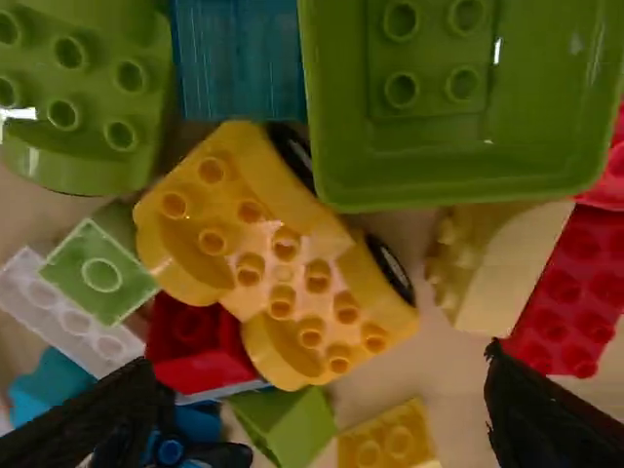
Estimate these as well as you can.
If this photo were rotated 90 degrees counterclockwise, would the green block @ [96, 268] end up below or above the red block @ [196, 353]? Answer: below
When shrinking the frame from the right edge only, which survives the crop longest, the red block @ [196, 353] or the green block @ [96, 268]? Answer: the green block
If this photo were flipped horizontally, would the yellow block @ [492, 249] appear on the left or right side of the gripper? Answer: left
